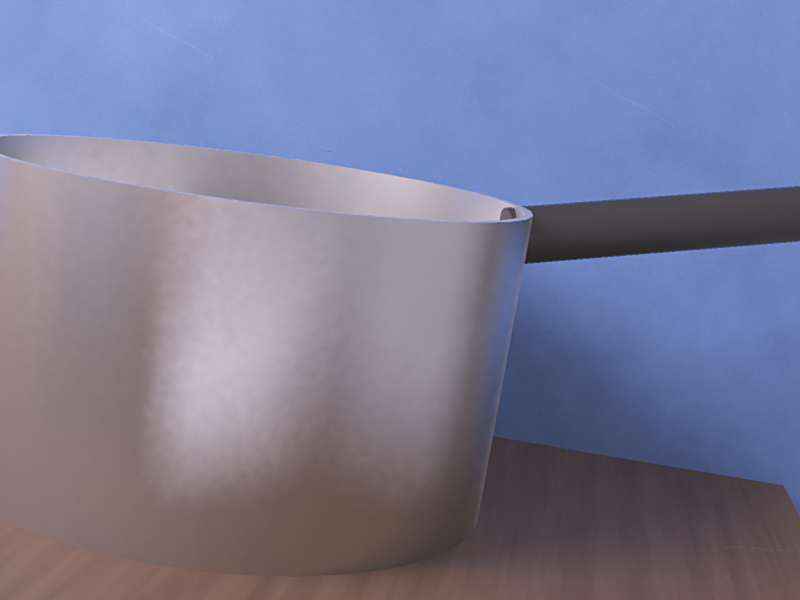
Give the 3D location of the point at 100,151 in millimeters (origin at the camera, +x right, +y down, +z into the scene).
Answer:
(-122, -61, 572)

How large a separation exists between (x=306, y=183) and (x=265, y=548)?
21.3 cm

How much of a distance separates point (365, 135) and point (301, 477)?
24.1 cm

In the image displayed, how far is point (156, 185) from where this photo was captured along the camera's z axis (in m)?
0.592

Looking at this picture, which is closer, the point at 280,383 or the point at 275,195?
the point at 280,383

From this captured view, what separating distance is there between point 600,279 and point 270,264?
0.823 ft

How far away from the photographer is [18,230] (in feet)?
1.433

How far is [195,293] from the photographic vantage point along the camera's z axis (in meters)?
0.416

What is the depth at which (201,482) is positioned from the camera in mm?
426

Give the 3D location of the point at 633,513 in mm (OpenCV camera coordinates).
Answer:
(93, 85, 557)

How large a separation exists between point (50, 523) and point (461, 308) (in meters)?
0.146

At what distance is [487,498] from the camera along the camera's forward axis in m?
0.549

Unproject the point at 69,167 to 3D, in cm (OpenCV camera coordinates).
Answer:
(-13.2, -5.3, 56.1)

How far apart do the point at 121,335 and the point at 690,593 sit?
209 millimetres

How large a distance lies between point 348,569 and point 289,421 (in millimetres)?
55

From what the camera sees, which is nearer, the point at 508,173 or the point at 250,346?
the point at 250,346

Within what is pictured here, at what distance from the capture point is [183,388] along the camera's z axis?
0.421 metres

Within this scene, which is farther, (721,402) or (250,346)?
(721,402)

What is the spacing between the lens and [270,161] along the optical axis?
0.604m

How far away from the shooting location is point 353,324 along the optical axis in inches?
16.79

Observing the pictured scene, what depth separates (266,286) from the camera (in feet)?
1.365
